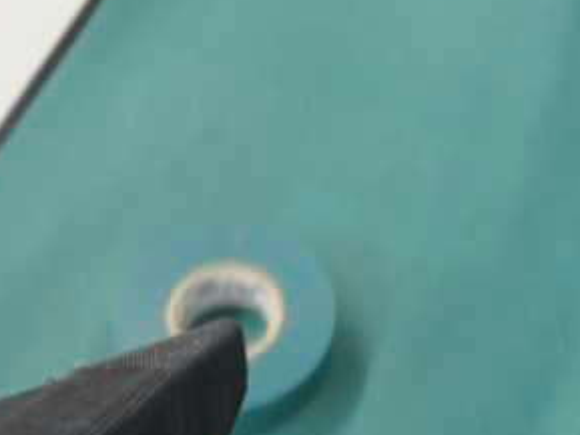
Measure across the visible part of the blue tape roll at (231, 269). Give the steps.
Physical span: about 6.6 cm
Edges: (151, 264), (324, 354)
Apparent span = sqrt((324 - 151)^2 + (354 - 264)^2) = 195 px
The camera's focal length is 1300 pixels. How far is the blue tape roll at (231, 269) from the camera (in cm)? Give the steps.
Distance from the camera = focal length * physical span / apparent span = 1300 * 6.6 / 195 = 44.0 cm
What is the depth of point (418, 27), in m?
0.517
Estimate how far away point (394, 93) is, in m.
0.496
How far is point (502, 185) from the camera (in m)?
0.476
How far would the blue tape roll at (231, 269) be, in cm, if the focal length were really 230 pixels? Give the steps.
Distance from the camera = focal length * physical span / apparent span = 230 * 6.6 / 195 = 7.8 cm
